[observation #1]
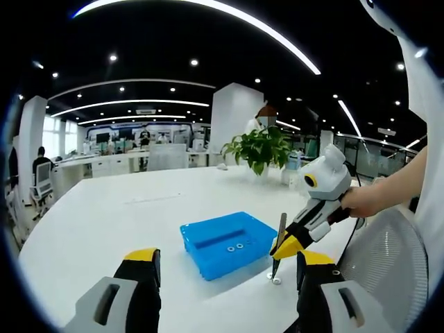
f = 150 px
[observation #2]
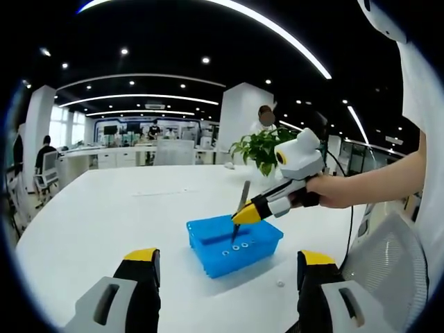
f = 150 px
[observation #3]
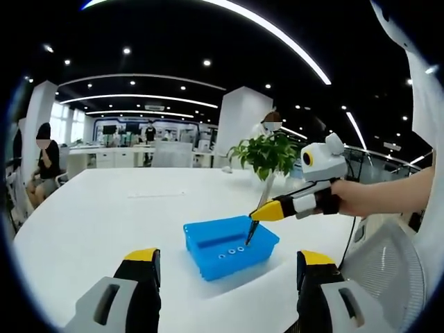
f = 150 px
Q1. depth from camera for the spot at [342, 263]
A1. 24.3 cm

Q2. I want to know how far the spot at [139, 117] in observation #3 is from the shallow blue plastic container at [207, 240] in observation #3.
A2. 543.1 cm

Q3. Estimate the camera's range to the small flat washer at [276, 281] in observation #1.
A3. 20.6 cm

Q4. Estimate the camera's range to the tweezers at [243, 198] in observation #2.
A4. 24.5 cm

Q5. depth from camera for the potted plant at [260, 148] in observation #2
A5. 75.2 cm

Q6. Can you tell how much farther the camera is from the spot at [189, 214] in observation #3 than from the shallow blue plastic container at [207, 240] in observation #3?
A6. 12.9 cm

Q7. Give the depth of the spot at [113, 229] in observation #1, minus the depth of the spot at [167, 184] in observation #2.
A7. -35.4 cm

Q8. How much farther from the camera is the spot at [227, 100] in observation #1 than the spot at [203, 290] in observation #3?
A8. 288.5 cm

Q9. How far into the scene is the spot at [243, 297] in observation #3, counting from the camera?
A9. 17.9 cm

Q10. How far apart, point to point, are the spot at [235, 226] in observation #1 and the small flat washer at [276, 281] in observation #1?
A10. 17.4 cm

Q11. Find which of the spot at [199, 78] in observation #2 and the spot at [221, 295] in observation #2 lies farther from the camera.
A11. The spot at [199, 78] in observation #2

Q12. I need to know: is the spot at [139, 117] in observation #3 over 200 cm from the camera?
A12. Yes

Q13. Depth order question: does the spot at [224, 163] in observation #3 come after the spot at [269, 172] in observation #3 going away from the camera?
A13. Yes

